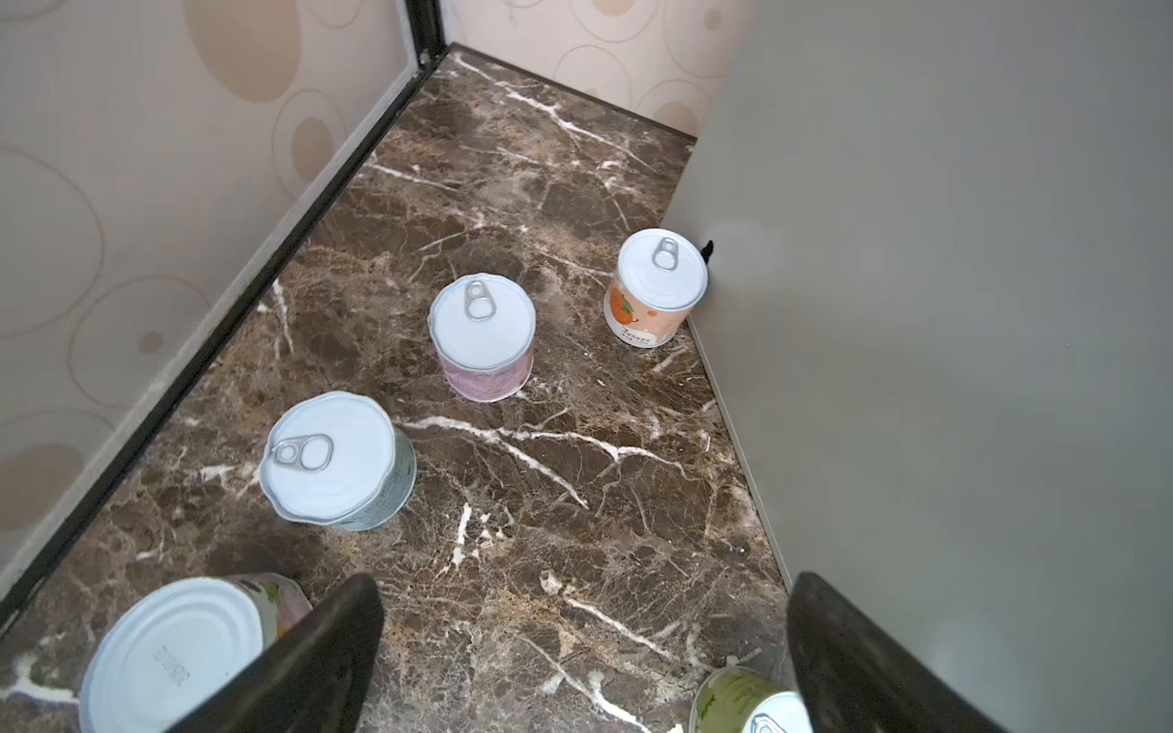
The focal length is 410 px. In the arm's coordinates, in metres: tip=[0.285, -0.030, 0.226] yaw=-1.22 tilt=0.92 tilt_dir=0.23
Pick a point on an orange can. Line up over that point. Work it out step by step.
Orange can: at (657, 289)
Going straight down, the gripper lands at: (525, 587)
Offset right in the picture ≈ 0.091 m
Offset up in the picture ≈ 0.199 m
Picture right, in the arm's axes = (cos(yaw), sin(yaw)) = (cos(-1.22), sin(-1.22)) = (0.344, -0.939)
Picture up, in the arm's axes = (-sin(yaw), cos(yaw)) = (0.939, 0.344)
Move = offset right · picture right + offset up · picture up = 0.091 · (0.344, -0.939) + 0.199 · (0.939, 0.344) = (0.218, -0.017) m
Target = tip + move = (0.285, -0.030) + (0.218, -0.017) = (0.503, -0.047) m
Distance to move = √(0.218² + (-0.017)²) = 0.219 m
Lined up already (within 0.02 m)? 0.219 ≥ 0.02, so no
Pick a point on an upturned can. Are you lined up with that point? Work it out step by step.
Upturned can: at (178, 654)
Going straight down, the gripper lands at: (525, 587)
Offset right in the picture ≈ -0.174 m
Offset up in the picture ≈ -0.026 m
Picture right, in the arm's axes = (cos(yaw), sin(yaw)) = (cos(-1.22), sin(-1.22)) = (0.344, -0.939)
Picture up, in the arm's axes = (-sin(yaw), cos(yaw)) = (0.939, 0.344)
Move = offset right · picture right + offset up · picture up = -0.174 · (0.344, -0.939) + (-0.026) · (0.939, 0.344) = (-0.084, 0.154) m
Target = tip + move = (0.285, -0.030) + (-0.084, 0.154) = (0.201, 0.124) m
Distance to move = √((-0.084)² + 0.154²) = 0.175 m
Lined up (within 0.02 m)? 0.175 ≥ 0.02, so no
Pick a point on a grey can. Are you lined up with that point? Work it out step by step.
Grey can: at (336, 460)
Going straight down, the gripper lands at: (525, 587)
Offset right in the picture ≈ -0.121 m
Offset up in the picture ≈ 0.066 m
Picture right, in the arm's axes = (cos(yaw), sin(yaw)) = (cos(-1.22), sin(-1.22)) = (0.344, -0.939)
Picture up, in the arm's axes = (-sin(yaw), cos(yaw)) = (0.939, 0.344)
Move = offset right · picture right + offset up · picture up = -0.121 · (0.344, -0.939) + 0.066 · (0.939, 0.344) = (0.020, 0.136) m
Target = tip + move = (0.285, -0.030) + (0.020, 0.136) = (0.305, 0.106) m
Distance to move = √(0.020² + 0.136²) = 0.137 m
Lined up (within 0.02 m)? 0.137 ≥ 0.02, so no
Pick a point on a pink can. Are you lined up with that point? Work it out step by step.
Pink can: at (483, 336)
Going straight down, the gripper lands at: (525, 587)
Offset right in the picture ≈ -0.041 m
Offset up in the picture ≈ 0.150 m
Picture right, in the arm's axes = (cos(yaw), sin(yaw)) = (cos(-1.22), sin(-1.22)) = (0.344, -0.939)
Picture up, in the arm's axes = (-sin(yaw), cos(yaw)) = (0.939, 0.344)
Move = offset right · picture right + offset up · picture up = -0.041 · (0.344, -0.939) + 0.150 · (0.939, 0.344) = (0.127, 0.090) m
Target = tip + move = (0.285, -0.030) + (0.127, 0.090) = (0.412, 0.060) m
Distance to move = √(0.127² + 0.090²) = 0.156 m
Lined up (within 0.02 m)? 0.156 ≥ 0.02, so no
